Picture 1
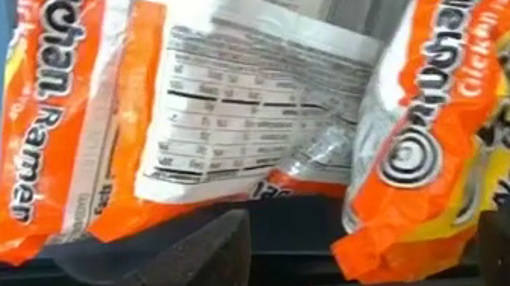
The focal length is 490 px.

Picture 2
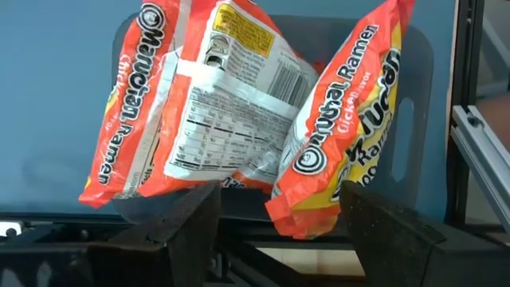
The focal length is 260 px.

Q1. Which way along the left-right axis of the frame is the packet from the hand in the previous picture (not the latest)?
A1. right

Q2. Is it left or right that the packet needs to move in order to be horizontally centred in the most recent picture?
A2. left

